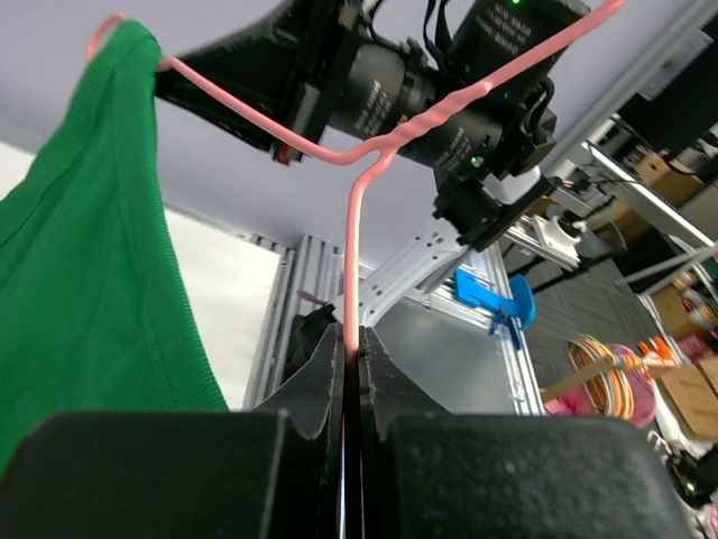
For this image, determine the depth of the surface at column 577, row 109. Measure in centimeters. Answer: 69.6 centimeters
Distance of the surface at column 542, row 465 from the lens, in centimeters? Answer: 3.2 centimeters
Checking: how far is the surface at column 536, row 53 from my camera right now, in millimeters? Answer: 219 millimeters
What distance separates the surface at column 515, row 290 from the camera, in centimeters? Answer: 112.5 centimeters
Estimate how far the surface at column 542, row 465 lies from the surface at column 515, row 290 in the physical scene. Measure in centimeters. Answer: 116.0 centimeters
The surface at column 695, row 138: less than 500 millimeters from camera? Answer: no
